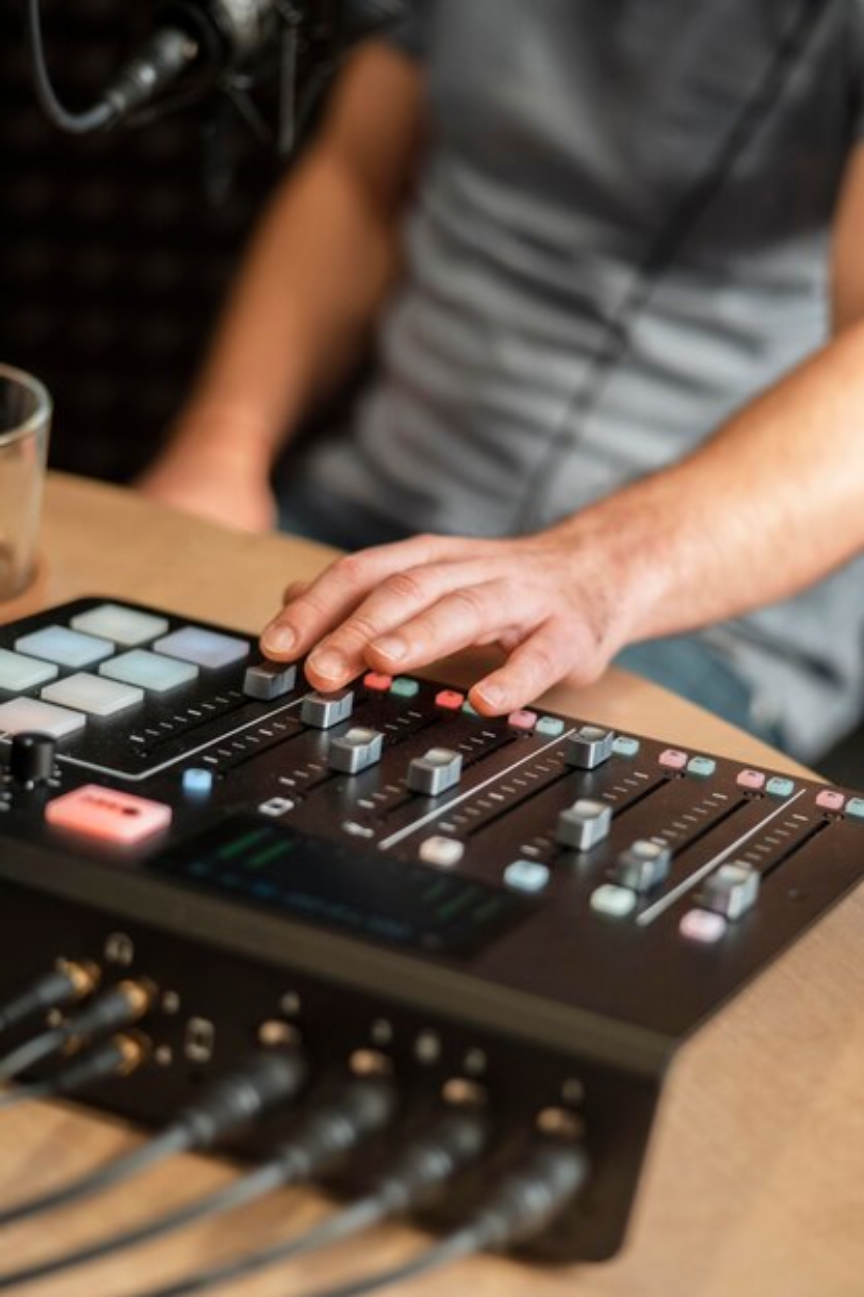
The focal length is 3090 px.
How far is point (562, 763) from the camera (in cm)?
129.9
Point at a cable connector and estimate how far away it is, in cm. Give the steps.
Position in the image: (243, 1097)
Edges: (187, 1134), (303, 1057)
Apparent span = √((303 - 187)² + (1134 - 1057)²) = 139 px
Real span ≈ 5.0 cm
Depth = focal length · real span / apparent span = 3090 · 5.0 / 139 = 111.2 cm
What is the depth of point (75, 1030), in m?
1.14
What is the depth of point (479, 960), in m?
1.11
